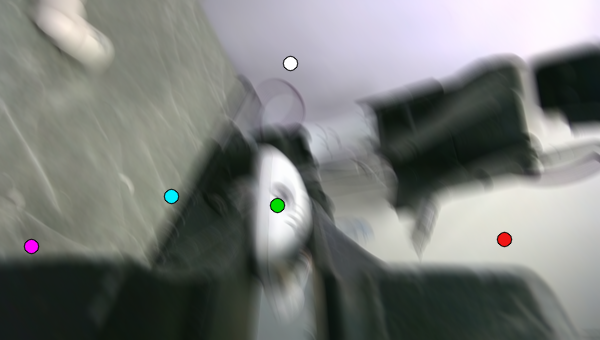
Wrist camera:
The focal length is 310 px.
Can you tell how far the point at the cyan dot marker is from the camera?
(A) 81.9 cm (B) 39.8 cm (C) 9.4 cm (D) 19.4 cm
B
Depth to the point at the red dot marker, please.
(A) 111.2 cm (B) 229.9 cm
A
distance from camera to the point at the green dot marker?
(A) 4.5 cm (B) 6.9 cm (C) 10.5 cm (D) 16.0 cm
C
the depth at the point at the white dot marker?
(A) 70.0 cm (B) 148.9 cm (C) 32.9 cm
A
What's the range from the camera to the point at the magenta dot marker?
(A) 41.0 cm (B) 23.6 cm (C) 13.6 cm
B
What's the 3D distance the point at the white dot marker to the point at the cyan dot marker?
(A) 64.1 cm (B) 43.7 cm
B
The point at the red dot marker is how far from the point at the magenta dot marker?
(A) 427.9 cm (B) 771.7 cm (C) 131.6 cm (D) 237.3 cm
C
